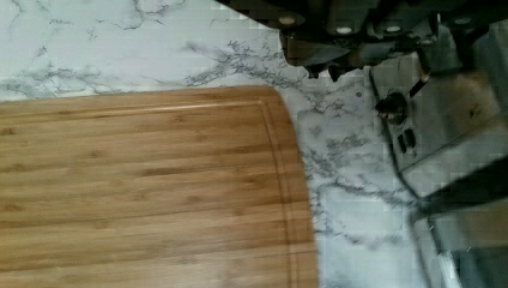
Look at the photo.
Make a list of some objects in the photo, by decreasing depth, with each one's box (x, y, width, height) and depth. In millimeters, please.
- wooden cutting board: [0, 86, 316, 202]; 344 mm
- stainless steel appliance: [370, 22, 138, 266]; 272 mm

